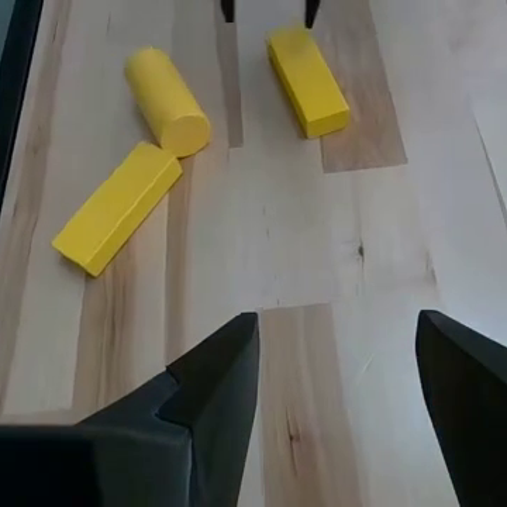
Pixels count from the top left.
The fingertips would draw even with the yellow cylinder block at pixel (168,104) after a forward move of 0.161 m.
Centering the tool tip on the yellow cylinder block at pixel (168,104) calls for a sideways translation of 0.078 m to the left.
